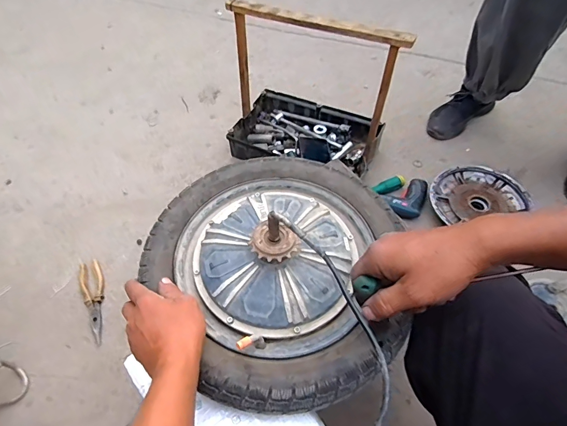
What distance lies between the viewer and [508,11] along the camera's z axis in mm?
826

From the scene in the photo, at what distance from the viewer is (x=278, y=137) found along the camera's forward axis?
3.476 feet

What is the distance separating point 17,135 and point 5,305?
22.68 inches

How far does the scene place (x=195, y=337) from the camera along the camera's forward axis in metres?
0.404

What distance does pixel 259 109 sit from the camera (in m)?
1.123

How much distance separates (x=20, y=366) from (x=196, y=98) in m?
0.868

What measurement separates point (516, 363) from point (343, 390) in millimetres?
175

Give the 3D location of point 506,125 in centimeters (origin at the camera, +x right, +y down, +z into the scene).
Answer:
(62.0, -24.4, 112.7)

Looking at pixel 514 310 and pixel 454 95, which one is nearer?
pixel 514 310

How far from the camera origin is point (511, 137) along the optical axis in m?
1.104

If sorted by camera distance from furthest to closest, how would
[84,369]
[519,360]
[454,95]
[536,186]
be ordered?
[454,95] > [536,186] > [84,369] > [519,360]

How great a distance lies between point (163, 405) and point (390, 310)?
22.4 cm

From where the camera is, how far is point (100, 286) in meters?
0.826

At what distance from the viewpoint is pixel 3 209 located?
0.952 metres

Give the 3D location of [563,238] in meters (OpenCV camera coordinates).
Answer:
(0.224, 0.021, 0.327)

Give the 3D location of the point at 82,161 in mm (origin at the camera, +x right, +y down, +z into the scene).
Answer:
(-571, -145, 1049)

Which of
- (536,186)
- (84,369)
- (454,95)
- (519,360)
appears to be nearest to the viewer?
(519,360)

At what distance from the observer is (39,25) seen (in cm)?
144.5

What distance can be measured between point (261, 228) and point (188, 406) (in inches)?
8.74

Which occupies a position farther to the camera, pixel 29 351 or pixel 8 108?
pixel 8 108

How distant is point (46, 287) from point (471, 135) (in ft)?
3.773

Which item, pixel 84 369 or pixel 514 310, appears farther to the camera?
pixel 84 369

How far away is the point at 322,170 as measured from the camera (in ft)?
1.965
